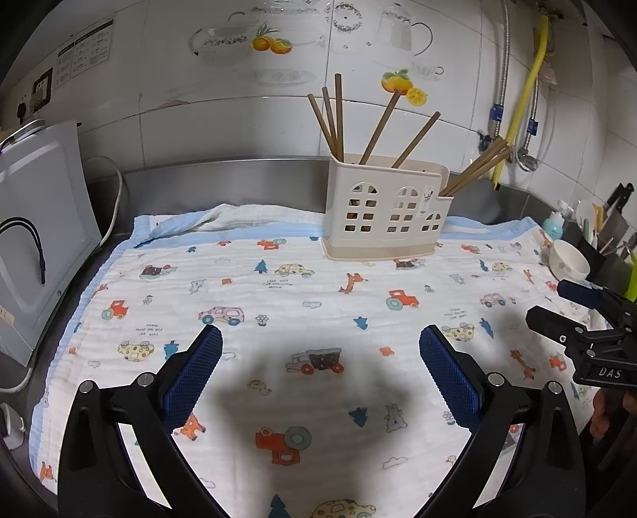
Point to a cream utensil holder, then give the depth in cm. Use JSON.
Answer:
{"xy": [384, 209], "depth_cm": 31.5}

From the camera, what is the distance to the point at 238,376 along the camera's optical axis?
0.647 ft

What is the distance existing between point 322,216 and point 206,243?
0.204 metres

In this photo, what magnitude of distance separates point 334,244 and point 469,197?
0.386m

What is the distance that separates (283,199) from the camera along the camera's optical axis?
41.6 centimetres

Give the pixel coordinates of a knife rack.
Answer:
[613,227]

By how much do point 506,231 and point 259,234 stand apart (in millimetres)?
584

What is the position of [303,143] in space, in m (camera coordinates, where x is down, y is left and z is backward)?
(-0.198, 0.031, -0.393)

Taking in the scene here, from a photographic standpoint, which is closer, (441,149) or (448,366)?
(448,366)

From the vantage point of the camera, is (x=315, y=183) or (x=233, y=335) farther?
(x=315, y=183)

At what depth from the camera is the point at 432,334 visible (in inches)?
3.86

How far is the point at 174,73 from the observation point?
263mm

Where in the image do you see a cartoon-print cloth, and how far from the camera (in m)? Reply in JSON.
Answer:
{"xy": [278, 303], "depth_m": 0.276}

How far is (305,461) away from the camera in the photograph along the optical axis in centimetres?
14.1

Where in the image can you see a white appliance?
[63, 199]

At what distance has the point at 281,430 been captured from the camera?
0.161 meters

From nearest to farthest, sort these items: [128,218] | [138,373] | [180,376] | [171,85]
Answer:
[180,376] < [138,373] < [171,85] < [128,218]

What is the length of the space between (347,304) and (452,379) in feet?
0.697

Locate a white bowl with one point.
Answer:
(567, 261)

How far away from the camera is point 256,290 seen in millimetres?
288

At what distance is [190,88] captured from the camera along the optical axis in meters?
0.289

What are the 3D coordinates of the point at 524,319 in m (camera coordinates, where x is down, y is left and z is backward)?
(0.094, -0.311, -0.270)
